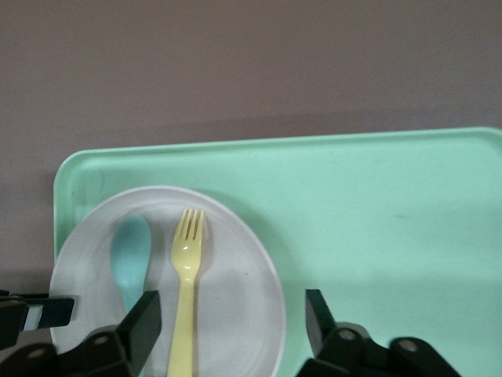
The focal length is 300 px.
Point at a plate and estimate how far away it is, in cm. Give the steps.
Pixel: (241, 308)
Endpoints: (167, 186), (167, 360)
Span in the image = 360 - 186 = 174 px
Real span ≈ 14.6 cm
Distance from the camera = focal length * real span / span in the image = 300 * 14.6 / 174 = 25.2 cm
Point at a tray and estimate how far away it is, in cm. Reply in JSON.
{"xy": [384, 221], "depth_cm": 23.3}
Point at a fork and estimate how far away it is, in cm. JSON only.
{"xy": [187, 243], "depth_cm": 24.8}
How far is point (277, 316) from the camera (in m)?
0.230
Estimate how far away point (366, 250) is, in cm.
23.5
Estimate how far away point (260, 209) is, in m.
0.251
